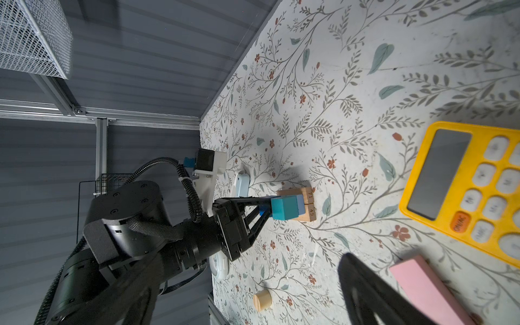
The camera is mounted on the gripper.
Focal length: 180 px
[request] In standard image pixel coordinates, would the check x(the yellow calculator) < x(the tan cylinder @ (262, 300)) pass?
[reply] no
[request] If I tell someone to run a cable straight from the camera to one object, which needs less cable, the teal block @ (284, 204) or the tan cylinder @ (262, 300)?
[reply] the teal block
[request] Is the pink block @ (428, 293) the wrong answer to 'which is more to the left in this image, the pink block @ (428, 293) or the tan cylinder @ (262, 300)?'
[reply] yes
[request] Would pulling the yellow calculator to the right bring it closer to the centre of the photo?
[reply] no
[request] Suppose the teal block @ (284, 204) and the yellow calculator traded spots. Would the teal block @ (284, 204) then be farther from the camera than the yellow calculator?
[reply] no
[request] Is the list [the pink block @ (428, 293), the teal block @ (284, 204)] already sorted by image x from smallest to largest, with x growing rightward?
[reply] no
